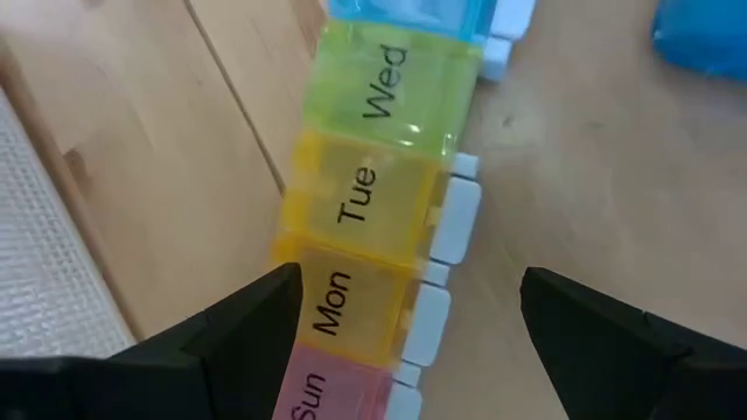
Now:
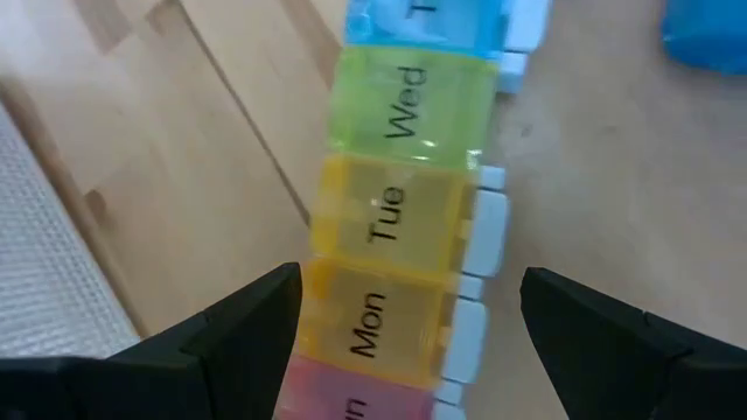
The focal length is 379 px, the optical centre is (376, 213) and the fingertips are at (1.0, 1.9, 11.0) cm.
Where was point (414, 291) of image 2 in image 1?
[380, 273]
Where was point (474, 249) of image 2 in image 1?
[442, 236]
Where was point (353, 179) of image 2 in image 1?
[326, 157]
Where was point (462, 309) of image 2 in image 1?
[426, 294]
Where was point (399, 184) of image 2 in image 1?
[372, 166]
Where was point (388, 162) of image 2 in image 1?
[362, 143]
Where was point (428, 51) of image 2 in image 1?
[411, 31]
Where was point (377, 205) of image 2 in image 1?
[349, 185]
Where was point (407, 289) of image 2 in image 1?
[373, 271]
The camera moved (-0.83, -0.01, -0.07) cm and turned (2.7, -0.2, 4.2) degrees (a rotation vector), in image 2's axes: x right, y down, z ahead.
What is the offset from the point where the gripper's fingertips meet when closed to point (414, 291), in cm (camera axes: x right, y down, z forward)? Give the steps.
In image 1: (380, 273)
Lens distortion: small
With the camera's turn undone = (380, 273) rotated by (-2.7, 0.2, -4.2) degrees = (386, 291)
Shift in x = 386 − 414 = -28 px
Pixels from centre = 386 − 376 = 10 px
Depth = (focal length × move right − pixels from centre × move ahead) ÷ shift = (379 × (-0.83) − 10 × (-0.07)) ÷ (-28) = (-314.57 − (-0.7)) ÷ (-28) = -313.87 ÷ (-28) = 11.2 cm
Right of the camera = (x − centre x) × depth ÷ focal length = (414 − 376) × 11.2 ÷ 379 = 1.1 cm
Down from the camera = (y − centre y) × depth ÷ focal length = (291 − 213) × 11.2 ÷ 379 = 2.3 cm
From the fingertips = (right, down, depth) − fingertips = (1.1, 2.3, 11.2) − (1.0, 1.9, 11.0) = (0.1, 0.4, 0.2) cm
Between the fingers? yes
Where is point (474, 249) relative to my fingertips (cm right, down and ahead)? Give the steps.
In image 1: (442, 236)
Lens distortion: small
With the camera's turn undone = (442, 236) rotated by (-2.7, 0.2, -4.2) degrees = (446, 249)
Shift in x = 446 − 474 = -28 px
Pixels from centre = 446 − 376 = 70 px
Depth = (focal length × move right − pixels from centre × move ahead) ÷ shift = (379 × (-0.83) − 70 × (-0.07)) ÷ (-28) = (-314.57 − (-4.9)) ÷ (-28) = -309.67 ÷ (-28) = 11.1 cm
Right of the camera = (x − centre x) × depth ÷ focal length = (474 − 376) × 11.1 ÷ 379 = 2.9 cm
Down from the camera = (y − centre y) × depth ÷ focal length = (249 − 213) × 11.1 ÷ 379 = 1.1 cm
From the fingertips = (right, down, depth) − fingertips = (2.9, 1.1, 11.1) − (1.0, 1.9, 11.0) = (1.9, -0.8, 0.1) cm
Between the fingers? yes
